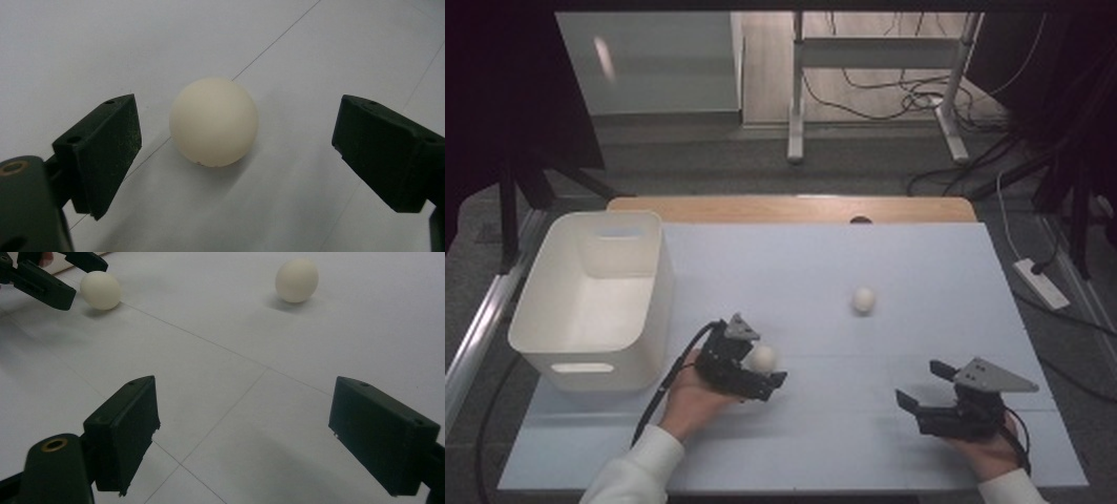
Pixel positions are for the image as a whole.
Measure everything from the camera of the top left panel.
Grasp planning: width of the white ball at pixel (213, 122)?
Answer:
about 0.037 m
